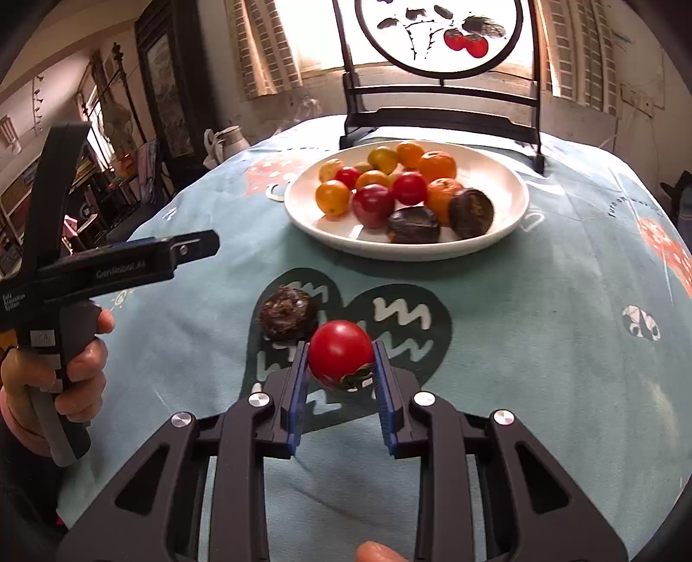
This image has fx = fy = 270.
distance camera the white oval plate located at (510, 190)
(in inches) Depth: 8.9 in.
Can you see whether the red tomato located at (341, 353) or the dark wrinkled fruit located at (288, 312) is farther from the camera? The dark wrinkled fruit, by depth.
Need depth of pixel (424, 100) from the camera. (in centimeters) Somewhere near 84.7 cm.
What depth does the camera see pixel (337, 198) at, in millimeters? Roughly 247 mm.
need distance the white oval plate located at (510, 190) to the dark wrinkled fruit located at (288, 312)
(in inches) That's roughly 9.7 in.
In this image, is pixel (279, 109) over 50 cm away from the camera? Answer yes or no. yes
